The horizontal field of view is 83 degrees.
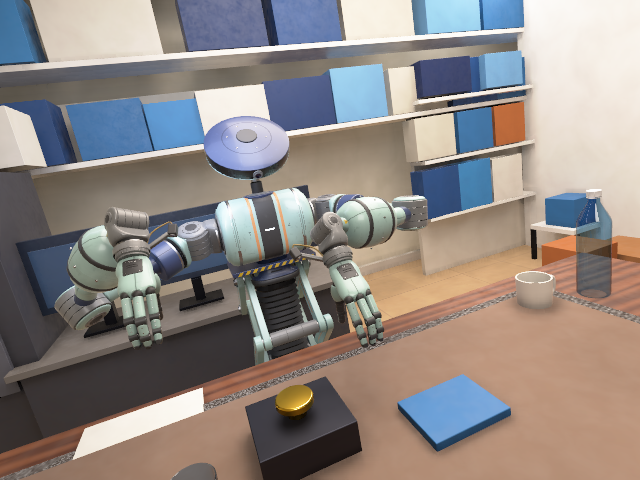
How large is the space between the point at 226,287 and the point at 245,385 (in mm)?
1220

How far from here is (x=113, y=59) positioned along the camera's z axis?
2.25m

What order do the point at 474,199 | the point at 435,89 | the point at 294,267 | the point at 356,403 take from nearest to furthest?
the point at 356,403, the point at 294,267, the point at 435,89, the point at 474,199

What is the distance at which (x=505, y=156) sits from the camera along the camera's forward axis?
11.055 feet

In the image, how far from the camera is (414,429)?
25.49 inches

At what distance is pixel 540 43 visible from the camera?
125.19 inches

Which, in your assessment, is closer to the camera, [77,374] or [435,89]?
[77,374]

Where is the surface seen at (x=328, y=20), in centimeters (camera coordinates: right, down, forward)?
(6.3, -163.0, 268.0)

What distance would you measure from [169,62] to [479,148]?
2618 millimetres

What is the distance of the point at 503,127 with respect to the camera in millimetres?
3318

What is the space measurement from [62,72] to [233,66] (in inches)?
43.93

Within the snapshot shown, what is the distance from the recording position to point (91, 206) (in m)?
2.88

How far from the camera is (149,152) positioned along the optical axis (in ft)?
7.89

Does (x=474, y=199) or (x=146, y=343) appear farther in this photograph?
(x=474, y=199)

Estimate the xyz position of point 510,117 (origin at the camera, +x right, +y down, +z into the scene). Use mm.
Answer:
(1757, -1130, 3328)

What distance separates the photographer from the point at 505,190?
3.42 meters

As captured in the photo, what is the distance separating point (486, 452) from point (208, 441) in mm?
504

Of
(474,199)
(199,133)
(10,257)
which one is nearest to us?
(10,257)

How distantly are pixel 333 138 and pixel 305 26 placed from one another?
105.8 centimetres

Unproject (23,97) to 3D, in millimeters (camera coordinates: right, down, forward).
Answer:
(-2160, -1038, 2628)

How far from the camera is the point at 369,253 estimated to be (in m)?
3.82

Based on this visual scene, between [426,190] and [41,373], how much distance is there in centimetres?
280.6
